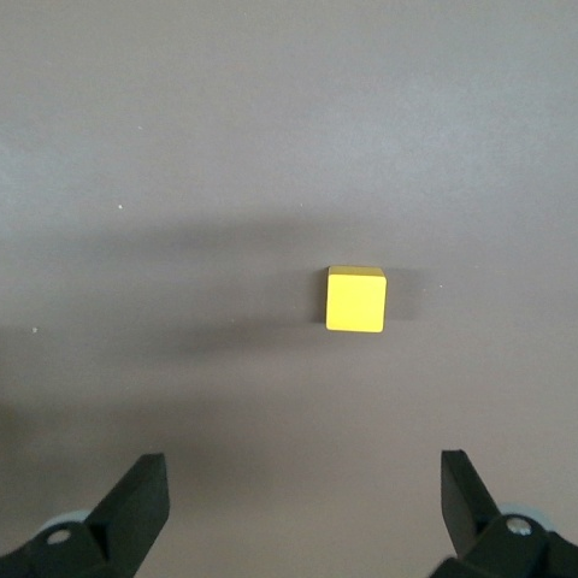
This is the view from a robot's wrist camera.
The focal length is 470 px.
Question: Check whether the width of the yellow block @ [354, 288] is under 0.1 m.
Options: Yes | No
Answer: Yes

Question: From the camera, how far is the yellow block @ [354, 288]?
Options: 0.412 m | 0.217 m
Answer: 0.412 m

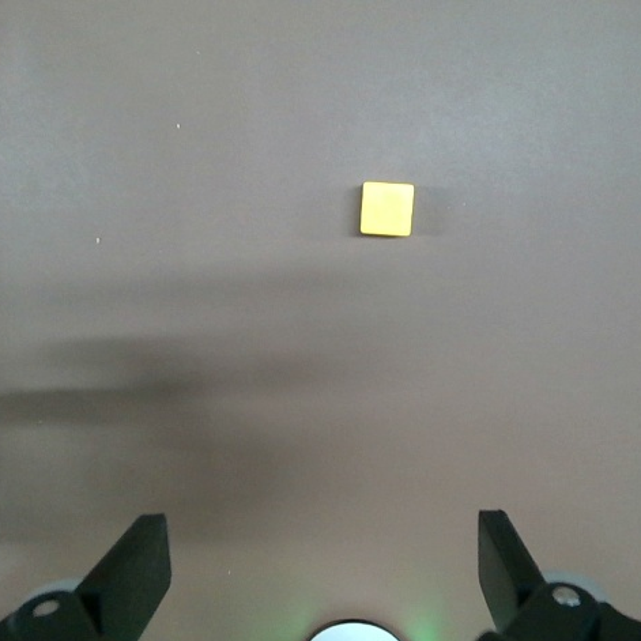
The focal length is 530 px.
Question: From the camera, how far is the yellow block @ [387, 203]?
Options: 0.527 m | 0.240 m | 0.050 m | 0.109 m
Answer: 0.527 m

